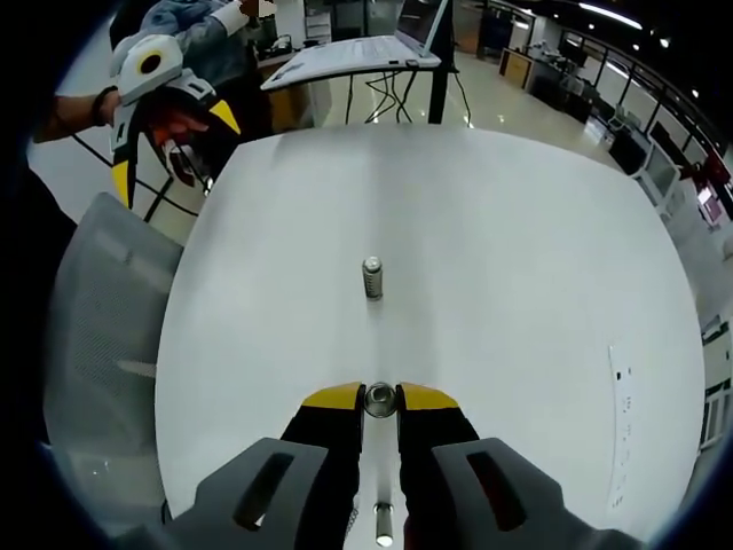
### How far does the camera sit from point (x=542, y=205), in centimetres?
29.3 cm

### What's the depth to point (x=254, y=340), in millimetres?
211 mm

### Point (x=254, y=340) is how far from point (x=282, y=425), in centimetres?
8.6 cm

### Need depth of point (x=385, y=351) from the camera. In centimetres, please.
20.7 cm

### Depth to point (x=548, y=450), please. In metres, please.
0.149 m

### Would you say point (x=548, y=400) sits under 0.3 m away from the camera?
Yes

